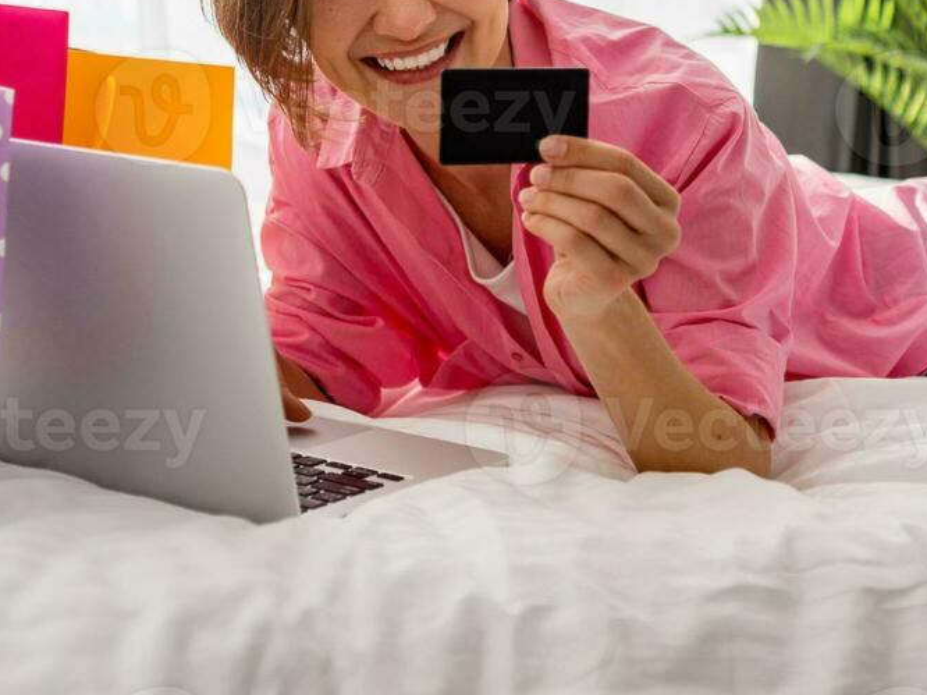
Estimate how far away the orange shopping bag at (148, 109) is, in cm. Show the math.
Opposite edges: (65, 100), (233, 118)
Physical size ≈ 15.8 cm
Size in pixels = √((233 - 65)² + (118 - 100)²) = 169 px
Focal length ≈ 1590 px
Distance = focal length · physical size / size in pixels = 1590 · 15.8 / 169 = 148.7 cm
